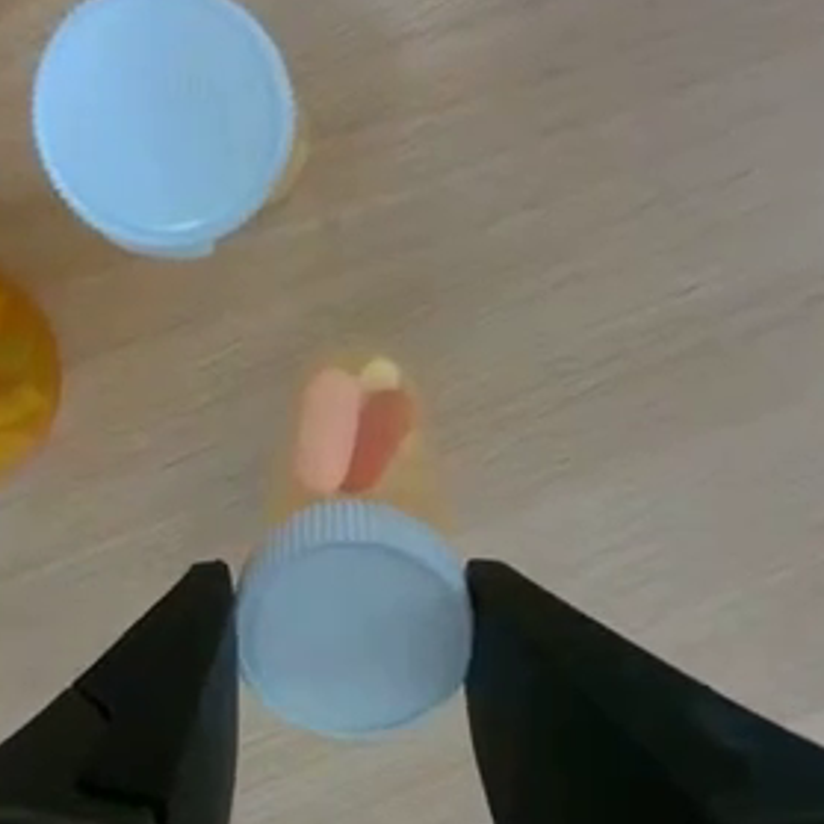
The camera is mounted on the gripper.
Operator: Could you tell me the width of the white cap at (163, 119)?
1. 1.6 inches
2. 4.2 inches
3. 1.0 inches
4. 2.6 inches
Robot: 3
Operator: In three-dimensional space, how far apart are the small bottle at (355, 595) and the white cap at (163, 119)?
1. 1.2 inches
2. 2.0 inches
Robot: 2
